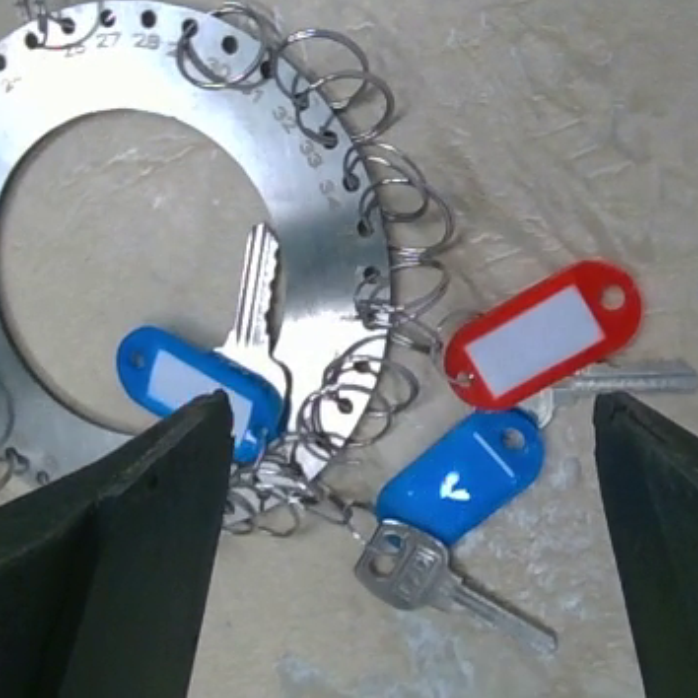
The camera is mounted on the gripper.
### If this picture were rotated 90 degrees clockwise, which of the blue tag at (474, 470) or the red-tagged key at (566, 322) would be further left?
the blue tag

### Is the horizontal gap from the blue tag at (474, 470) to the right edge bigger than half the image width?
no

